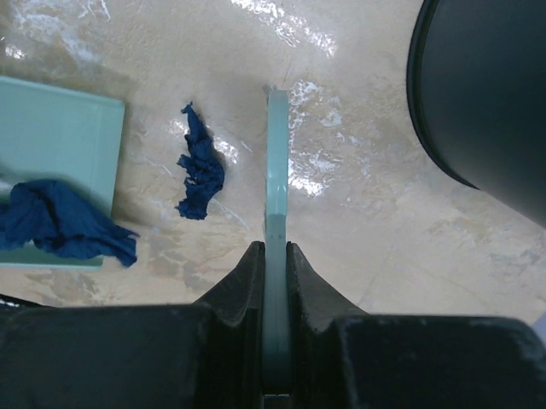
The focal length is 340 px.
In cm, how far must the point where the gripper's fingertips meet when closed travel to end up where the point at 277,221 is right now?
1.3

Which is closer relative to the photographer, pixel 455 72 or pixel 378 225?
pixel 455 72

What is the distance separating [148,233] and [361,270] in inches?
8.21

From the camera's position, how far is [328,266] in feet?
1.098

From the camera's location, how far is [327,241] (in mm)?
322

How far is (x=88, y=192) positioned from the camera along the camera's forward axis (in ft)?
0.850

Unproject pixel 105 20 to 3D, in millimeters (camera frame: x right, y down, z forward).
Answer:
(-118, -128, 225)

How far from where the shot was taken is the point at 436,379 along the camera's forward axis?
30 millimetres

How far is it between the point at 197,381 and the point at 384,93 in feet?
0.881

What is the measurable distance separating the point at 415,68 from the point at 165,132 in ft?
0.645

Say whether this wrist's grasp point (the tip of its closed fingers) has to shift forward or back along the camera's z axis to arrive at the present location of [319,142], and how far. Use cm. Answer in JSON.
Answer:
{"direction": "forward", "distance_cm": 12.8}

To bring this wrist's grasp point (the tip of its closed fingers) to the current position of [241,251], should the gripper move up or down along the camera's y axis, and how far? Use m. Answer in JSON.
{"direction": "down", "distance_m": 0.022}

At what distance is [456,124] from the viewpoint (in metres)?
0.220

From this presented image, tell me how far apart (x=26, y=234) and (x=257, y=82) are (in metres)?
0.198

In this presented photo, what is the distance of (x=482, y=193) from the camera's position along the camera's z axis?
31.3 cm

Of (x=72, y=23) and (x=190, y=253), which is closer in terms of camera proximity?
(x=72, y=23)

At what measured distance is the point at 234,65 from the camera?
0.245 m

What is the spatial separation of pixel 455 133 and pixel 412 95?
0.174ft

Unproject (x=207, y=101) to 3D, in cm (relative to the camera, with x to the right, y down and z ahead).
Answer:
(-5.5, -8.2, 25.5)

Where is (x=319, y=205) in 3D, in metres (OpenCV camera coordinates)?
(0.036, -0.004, 0.304)

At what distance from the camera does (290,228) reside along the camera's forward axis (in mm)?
311

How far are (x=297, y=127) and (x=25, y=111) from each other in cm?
19.3

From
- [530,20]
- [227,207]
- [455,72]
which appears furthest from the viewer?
[227,207]

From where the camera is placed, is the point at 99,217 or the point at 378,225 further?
the point at 378,225

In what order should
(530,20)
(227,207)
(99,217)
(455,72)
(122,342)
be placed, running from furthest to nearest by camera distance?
(227,207), (99,217), (455,72), (530,20), (122,342)

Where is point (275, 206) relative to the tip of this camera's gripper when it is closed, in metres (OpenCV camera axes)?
(-0.001, -0.019, 0.007)

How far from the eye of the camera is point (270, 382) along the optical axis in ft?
0.345
